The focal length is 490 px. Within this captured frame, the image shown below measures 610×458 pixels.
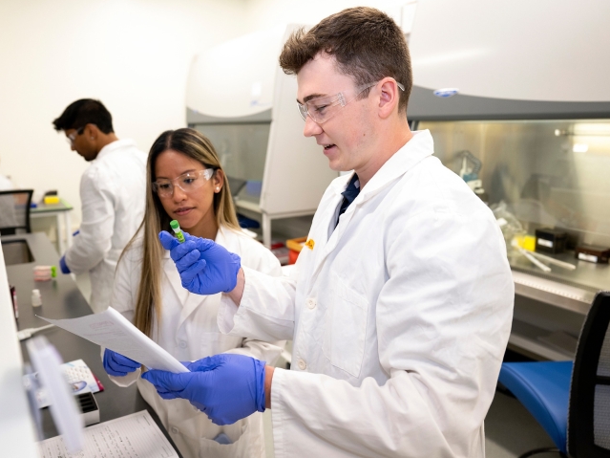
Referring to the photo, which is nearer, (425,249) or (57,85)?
(425,249)

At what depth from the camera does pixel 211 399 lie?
90 centimetres

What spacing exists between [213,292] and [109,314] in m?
0.45

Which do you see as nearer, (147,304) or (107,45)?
(147,304)

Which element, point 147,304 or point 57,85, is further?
point 57,85

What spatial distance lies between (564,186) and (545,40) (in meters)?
0.81

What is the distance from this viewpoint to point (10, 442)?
1.07 ft

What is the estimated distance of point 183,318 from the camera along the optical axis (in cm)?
137

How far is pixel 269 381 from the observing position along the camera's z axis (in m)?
0.90

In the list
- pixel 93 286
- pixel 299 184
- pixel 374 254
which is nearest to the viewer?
pixel 374 254

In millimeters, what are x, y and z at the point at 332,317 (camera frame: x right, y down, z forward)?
(56, 179, 985)

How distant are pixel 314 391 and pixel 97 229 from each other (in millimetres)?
1950

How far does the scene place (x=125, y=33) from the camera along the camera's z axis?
4857 millimetres

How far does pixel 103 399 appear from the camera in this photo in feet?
4.34

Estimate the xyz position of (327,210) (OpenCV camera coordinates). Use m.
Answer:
(0.06, -0.05, 1.24)

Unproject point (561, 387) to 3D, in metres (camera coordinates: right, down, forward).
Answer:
(0.93, 0.57, 1.75)

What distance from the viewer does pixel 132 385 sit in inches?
54.7

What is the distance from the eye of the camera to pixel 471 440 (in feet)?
2.76

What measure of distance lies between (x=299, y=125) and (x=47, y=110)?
2740 mm

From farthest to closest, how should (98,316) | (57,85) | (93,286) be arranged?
(57,85)
(93,286)
(98,316)

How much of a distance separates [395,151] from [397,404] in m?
0.52

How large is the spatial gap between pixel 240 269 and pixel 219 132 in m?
3.23

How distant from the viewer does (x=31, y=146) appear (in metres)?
4.63
